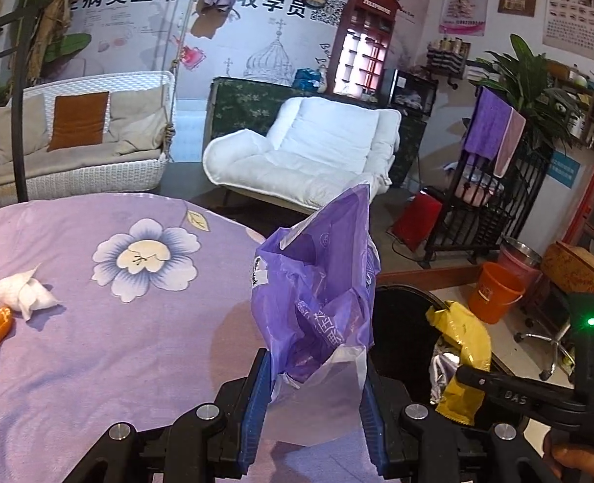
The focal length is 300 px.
Question: Checking: how far is the table at pixel (125, 350) from my camera right now, in m? Digits only.
Answer: 0.21

Question: Checking: how far is the white padded lounge chair at pixel (311, 150) from my camera right now, in m? Digits only.
Answer: 1.72

Question: Checking: how far is the white wicker swing seat at pixel (87, 179) from my camera right now, in m? Digits only.
Answer: 1.07

Question: Checking: how far is the purple plastic bag at pixel (321, 292) from my camera right now, in m? Digits only.
Answer: 0.11

Question: Checking: how far is pixel (422, 164) from my camera right now, in m? Digits only.
Answer: 2.68

Question: Checking: how far is the red phone-booth cabinet at pixel (368, 42) from my camera right now, in m? Digits only.
Answer: 2.33

